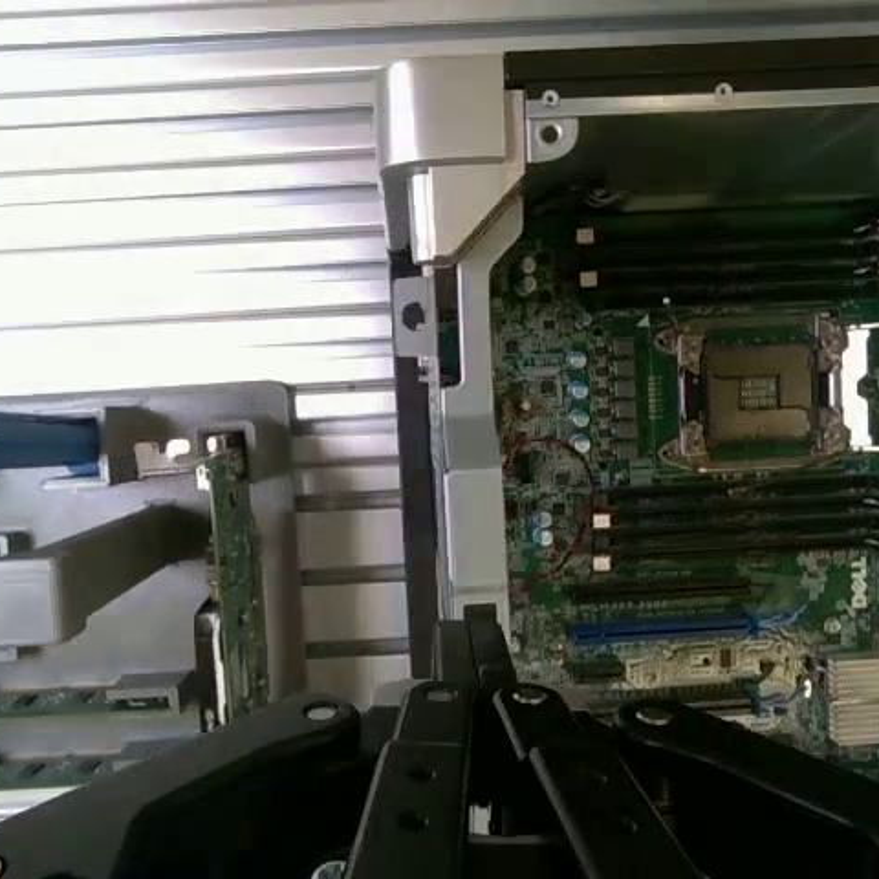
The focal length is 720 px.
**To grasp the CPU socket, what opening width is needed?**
7.8 cm.

